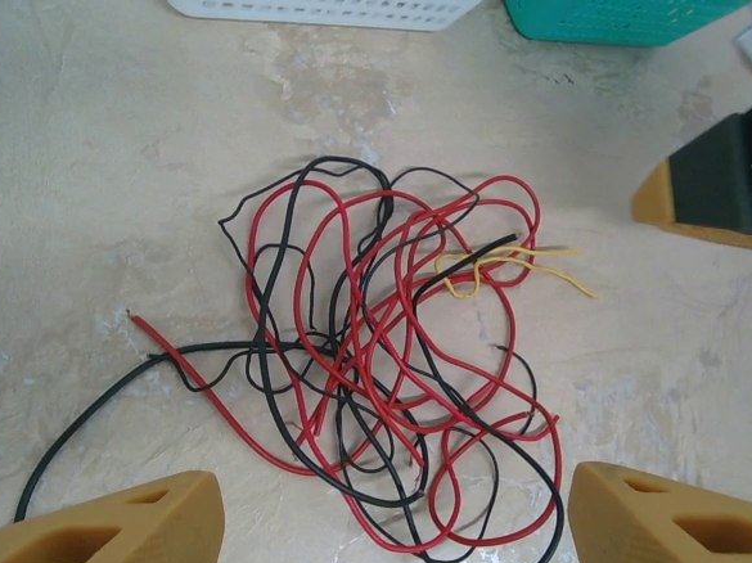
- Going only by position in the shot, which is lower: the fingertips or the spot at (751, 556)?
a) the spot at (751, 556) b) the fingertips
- a)
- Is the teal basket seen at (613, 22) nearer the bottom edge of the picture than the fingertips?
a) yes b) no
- b)
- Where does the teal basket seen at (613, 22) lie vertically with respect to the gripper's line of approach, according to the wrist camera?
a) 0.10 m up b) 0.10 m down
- a)
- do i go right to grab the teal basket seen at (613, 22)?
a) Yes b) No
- a)
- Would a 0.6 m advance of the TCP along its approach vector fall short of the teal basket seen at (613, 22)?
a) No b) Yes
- a)
